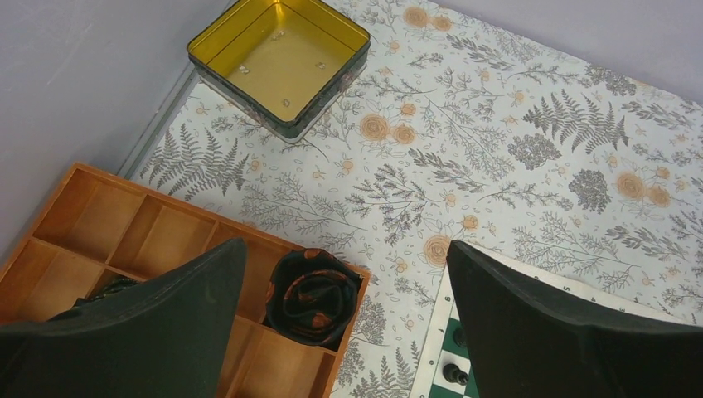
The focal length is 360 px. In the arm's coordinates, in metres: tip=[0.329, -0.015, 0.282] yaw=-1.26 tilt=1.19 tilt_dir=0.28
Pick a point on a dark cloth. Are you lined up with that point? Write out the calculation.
Dark cloth: at (313, 285)
Going straight down, the gripper lands at: (333, 289)
Offset right in the image ≈ -0.020 m
Offset up in the image ≈ 0.003 m
Image right, in the arm's axes = (cos(yaw), sin(yaw)) = (cos(-1.26), sin(-1.26)) = (0.306, -0.952)
Image up, in the arm's axes = (-sin(yaw), cos(yaw)) = (0.952, 0.306)
Move = offset right * image right + offset up * image up = -0.020 * (0.306, -0.952) + 0.003 * (0.952, 0.306) = (-0.003, 0.020) m
Goal = tip + move = (0.329, -0.015) + (-0.003, 0.020) = (0.326, 0.005) m
Length of the move = sqrt((-0.003)^2 + 0.020^2) = 0.02022 m
Lined up (within 0.02 m)? 0.02022 >= 0.02, so no
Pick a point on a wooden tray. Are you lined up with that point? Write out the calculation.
Wooden tray: at (91, 234)
Going straight down, the gripper lands at: (333, 289)
Offset right in the image ≈ -0.276 m
Offset up in the image ≈ 0.061 m
Image right, in the arm's axes = (cos(yaw), sin(yaw)) = (cos(-1.26), sin(-1.26)) = (0.306, -0.952)
Image up, in the arm's axes = (-sin(yaw), cos(yaw)) = (0.952, 0.306)
Move = offset right * image right + offset up * image up = -0.276 * (0.306, -0.952) + 0.061 * (0.952, 0.306) = (-0.026, 0.281) m
Goal = tip + move = (0.329, -0.015) + (-0.026, 0.281) = (0.303, 0.266) m
Length of the move = sqrt((-0.026)^2 + 0.281^2) = 0.282 m
Lined up (within 0.02 m)? 0.282 >= 0.02, so no
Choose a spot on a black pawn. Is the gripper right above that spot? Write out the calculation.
Black pawn: at (455, 375)
Going straight down, the gripper lands at: (333, 289)
Offset right in the image ≈ 0.137 m
Offset up in the image ≈ -0.087 m
Image right, in the arm's axes = (cos(yaw), sin(yaw)) = (cos(-1.26), sin(-1.26)) = (0.306, -0.952)
Image up, in the arm's axes = (-sin(yaw), cos(yaw)) = (0.952, 0.306)
Move = offset right * image right + offset up * image up = 0.137 * (0.306, -0.952) + (-0.087) * (0.952, 0.306) = (-0.041, -0.157) m
Goal = tip + move = (0.329, -0.015) + (-0.041, -0.157) = (0.288, -0.172) m
Length of the move = sqrt((-0.041)^2 + (-0.157)^2) = 0.162 m
Lined up (within 0.02 m)? 0.162 >= 0.02, so no
